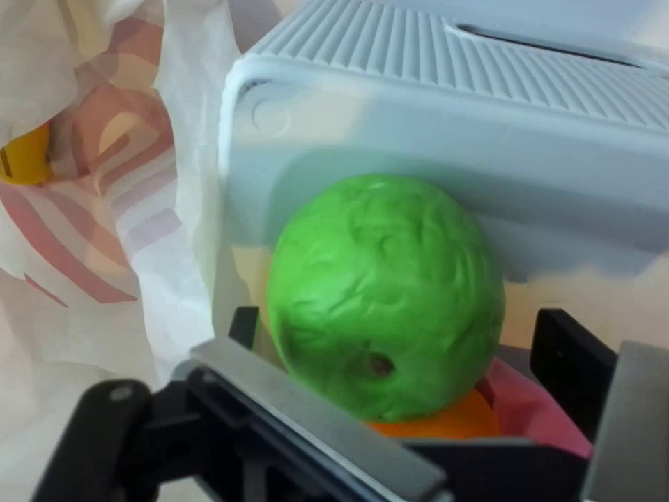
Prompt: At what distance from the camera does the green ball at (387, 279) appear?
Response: The green ball at (387, 279) sits about 13.9 cm away.

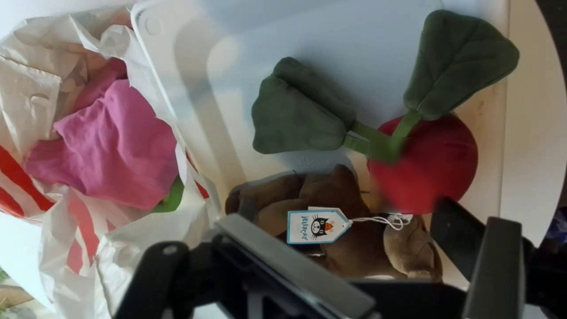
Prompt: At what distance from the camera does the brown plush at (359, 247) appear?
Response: The brown plush at (359, 247) sits about 28.2 cm away.

